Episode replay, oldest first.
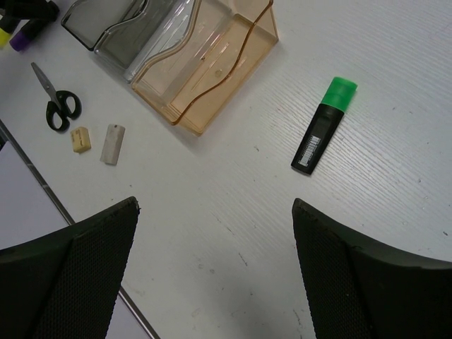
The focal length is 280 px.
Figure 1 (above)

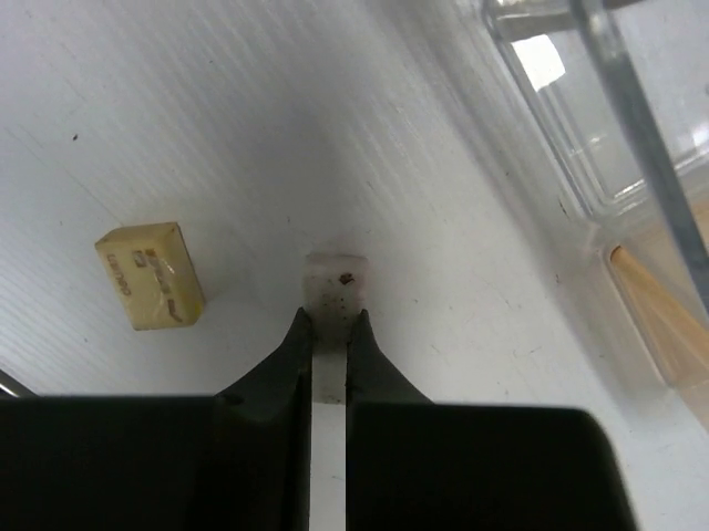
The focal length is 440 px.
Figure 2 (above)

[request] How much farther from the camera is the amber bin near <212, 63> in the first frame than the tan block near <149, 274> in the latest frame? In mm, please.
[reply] 222 millimeters
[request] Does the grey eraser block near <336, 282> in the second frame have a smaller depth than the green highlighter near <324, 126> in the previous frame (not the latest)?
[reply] yes
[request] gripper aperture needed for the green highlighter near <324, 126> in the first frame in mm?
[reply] around 27 millimeters
